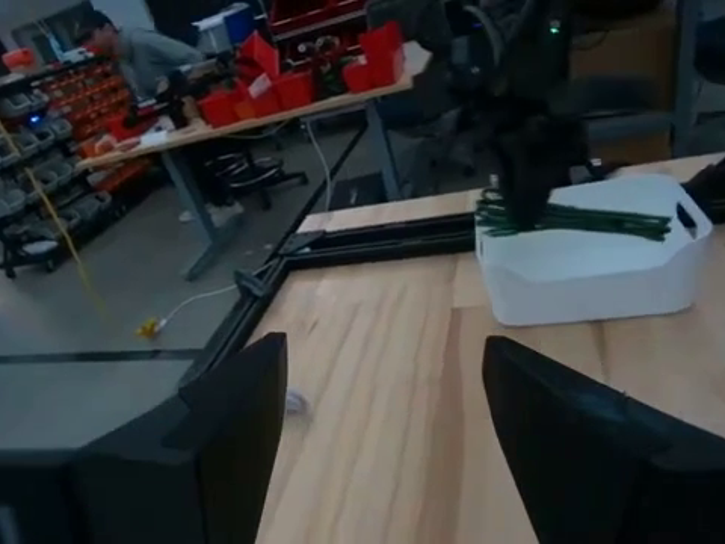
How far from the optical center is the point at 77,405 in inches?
81.74

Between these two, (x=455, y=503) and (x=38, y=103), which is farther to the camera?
(x=38, y=103)

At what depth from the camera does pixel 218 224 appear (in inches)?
126.19

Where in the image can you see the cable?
(589, 224)

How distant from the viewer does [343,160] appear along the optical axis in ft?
11.538

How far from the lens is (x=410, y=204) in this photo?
0.796 m

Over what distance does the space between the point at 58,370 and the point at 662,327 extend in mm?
2655

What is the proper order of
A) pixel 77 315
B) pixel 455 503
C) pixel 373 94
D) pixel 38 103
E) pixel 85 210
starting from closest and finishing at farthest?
pixel 455 503 → pixel 373 94 → pixel 77 315 → pixel 38 103 → pixel 85 210

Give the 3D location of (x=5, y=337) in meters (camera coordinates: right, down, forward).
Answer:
(-2.124, 0.391, 2.823)

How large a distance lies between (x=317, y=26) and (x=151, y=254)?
201.7cm

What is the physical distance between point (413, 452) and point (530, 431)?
33.9cm

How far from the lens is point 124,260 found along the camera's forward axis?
3.374 metres

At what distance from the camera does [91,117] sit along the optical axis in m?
3.953

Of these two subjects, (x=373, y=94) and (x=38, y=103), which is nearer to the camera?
(x=373, y=94)

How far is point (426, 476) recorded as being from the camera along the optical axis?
1.245 feet

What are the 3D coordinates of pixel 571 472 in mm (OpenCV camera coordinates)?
(32, 30, 74)

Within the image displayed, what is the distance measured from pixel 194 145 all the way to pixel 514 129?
9.703ft

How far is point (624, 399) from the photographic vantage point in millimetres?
76

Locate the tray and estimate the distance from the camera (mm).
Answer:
(589, 280), 446 mm
